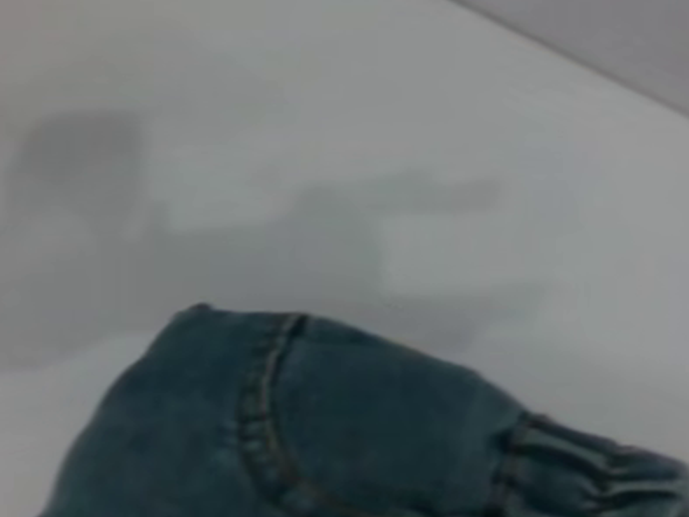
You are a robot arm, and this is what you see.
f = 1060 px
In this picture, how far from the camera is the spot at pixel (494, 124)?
roughly 42.2 centimetres

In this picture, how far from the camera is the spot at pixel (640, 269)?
roughly 35.6 centimetres

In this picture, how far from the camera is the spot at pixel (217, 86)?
roughly 47.3 centimetres

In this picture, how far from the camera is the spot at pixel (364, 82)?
roughly 45.7 centimetres

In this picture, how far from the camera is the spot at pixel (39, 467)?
roughly 34.0 centimetres

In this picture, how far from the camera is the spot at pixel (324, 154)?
roughly 42.8 centimetres

